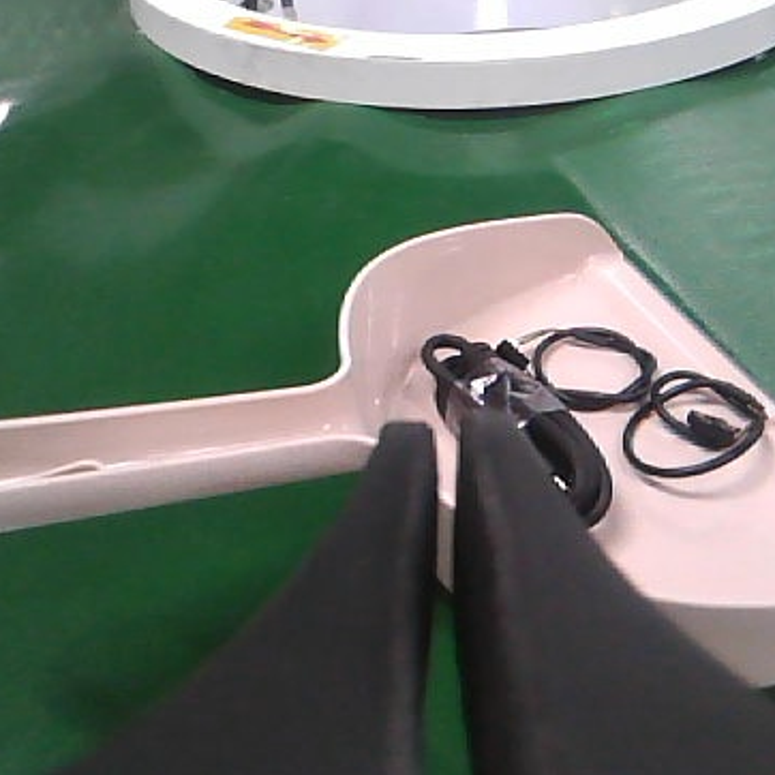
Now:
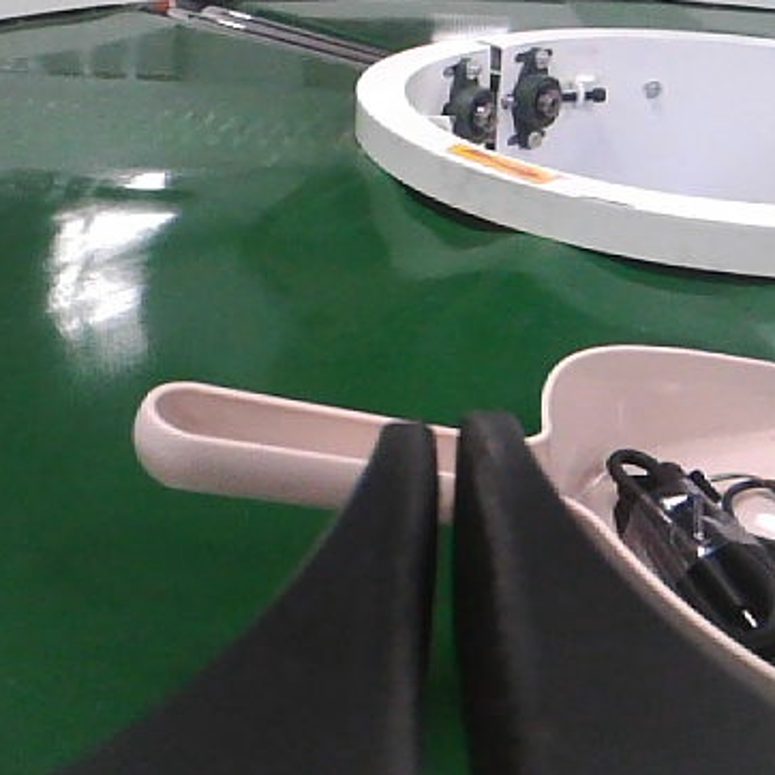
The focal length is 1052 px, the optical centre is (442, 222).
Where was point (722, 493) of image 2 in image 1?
[530, 355]
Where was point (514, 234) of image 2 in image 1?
[312, 103]
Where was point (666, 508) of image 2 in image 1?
[478, 391]
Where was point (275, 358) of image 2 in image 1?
[85, 301]
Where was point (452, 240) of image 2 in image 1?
[251, 119]
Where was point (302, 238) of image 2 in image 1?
[94, 152]
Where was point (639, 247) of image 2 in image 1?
[435, 96]
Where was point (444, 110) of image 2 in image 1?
out of view
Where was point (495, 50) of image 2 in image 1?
out of view
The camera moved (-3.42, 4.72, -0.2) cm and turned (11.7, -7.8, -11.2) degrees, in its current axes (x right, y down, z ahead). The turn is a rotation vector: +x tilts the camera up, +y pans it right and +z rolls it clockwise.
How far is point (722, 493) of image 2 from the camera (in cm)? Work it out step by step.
Same point in image 1: (530, 355)
Lens distortion: small
Corrected for the turn = (530, 355) rotated by (-11.7, 7.8, 11.2) degrees = (633, 617)
Shift in y = 617 - 493 = 124 px
Pixels from centre = 617 - 222 = 395 px
Depth = (focal length · move down - pixels from centre · move ahead) / shift = (1052 · 4.72 - 395 · (-0.2)) / 124 = (4965.44 - (-79)) / 124 = 5044.44 / 124 = 40.7 cm
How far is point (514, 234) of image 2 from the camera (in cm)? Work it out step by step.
Same point in image 1: (312, 103)
Lens distortion: small
Corrected for the turn = (312, 103) rotated by (-11.7, 7.8, 11.2) degrees = (460, 309)
Shift in y = 309 - 234 = 75 px
Pixels from centre = 309 - 222 = 87 px
Depth = (focal length · move down - pixels from centre · move ahead) / shift = (1052 · 4.72 - 87 · (-0.2)) / 75 = (4965.44 - (-17.4)) / 75 = 4982.84 / 75 = 66.4 cm
